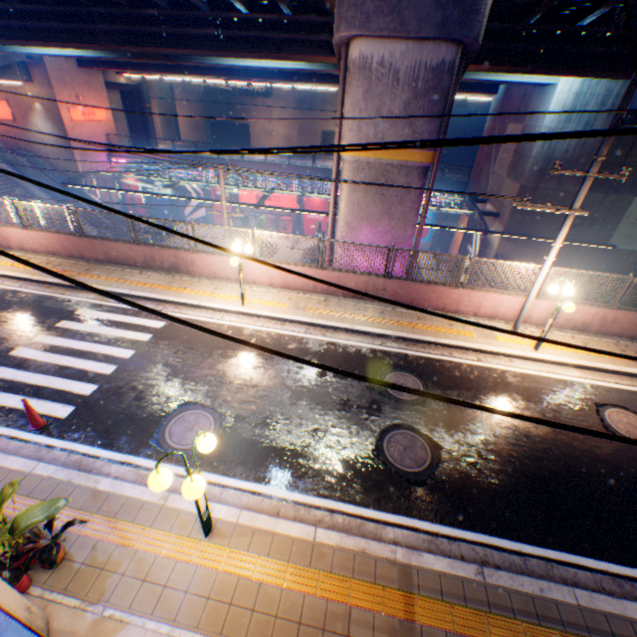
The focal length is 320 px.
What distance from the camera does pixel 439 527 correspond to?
588 centimetres

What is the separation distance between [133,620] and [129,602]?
239mm

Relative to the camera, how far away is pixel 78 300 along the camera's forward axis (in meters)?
11.5

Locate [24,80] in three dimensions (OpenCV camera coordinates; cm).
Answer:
(-2522, -2044, 2731)

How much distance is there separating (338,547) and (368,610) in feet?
2.90

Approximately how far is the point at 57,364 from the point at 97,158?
3446 centimetres

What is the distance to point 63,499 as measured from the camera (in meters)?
4.69

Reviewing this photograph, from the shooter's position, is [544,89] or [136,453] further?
[544,89]

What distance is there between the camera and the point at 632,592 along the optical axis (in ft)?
17.1

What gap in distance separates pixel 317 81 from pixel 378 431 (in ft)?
99.2

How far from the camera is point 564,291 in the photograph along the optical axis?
926 centimetres

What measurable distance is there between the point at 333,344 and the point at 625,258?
21.6 metres

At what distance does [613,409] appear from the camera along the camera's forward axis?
8.62 meters

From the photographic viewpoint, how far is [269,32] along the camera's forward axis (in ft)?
42.8

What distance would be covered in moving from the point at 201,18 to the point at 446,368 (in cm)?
1655

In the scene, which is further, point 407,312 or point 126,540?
point 407,312

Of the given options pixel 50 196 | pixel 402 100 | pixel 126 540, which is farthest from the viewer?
pixel 50 196

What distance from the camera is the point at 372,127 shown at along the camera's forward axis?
416 inches

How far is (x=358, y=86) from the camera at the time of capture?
10055 mm

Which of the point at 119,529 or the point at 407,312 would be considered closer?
the point at 119,529

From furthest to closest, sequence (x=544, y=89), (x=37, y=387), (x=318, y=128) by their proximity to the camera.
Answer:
(x=318, y=128), (x=544, y=89), (x=37, y=387)

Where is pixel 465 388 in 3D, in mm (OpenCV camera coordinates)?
(4120, 1969, 8938)

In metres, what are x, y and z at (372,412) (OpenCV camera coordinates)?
(1.37, 2.37, 8.03)
